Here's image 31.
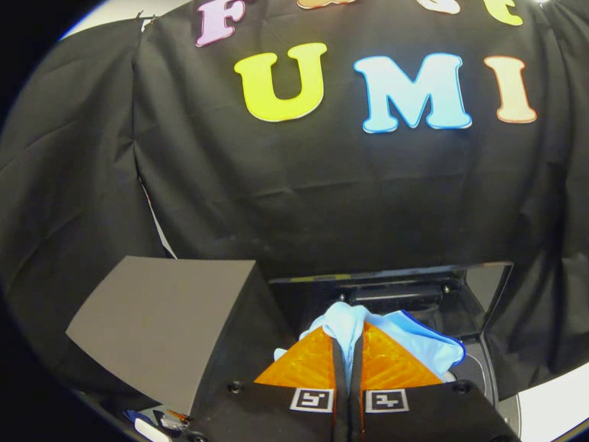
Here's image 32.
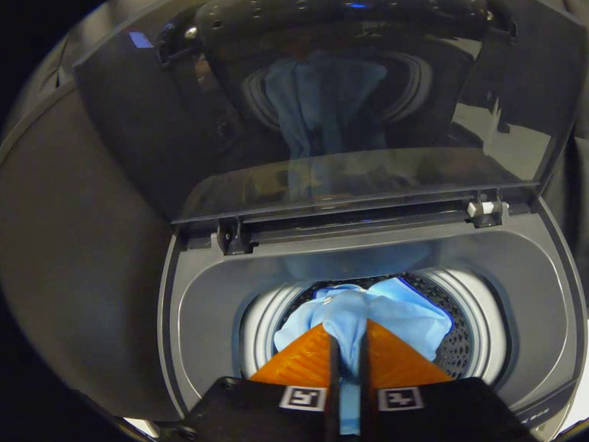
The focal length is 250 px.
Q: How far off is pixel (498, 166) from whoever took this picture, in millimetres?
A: 143 mm
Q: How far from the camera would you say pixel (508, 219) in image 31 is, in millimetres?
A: 690 mm
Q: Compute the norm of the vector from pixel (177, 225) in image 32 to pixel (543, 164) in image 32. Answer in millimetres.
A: 347 mm
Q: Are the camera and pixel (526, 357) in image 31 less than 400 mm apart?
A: No
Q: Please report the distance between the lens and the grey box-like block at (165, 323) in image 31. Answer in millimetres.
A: 317 mm
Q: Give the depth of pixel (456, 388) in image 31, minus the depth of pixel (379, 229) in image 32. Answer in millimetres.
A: -136 mm
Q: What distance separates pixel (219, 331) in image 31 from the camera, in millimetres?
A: 287 mm
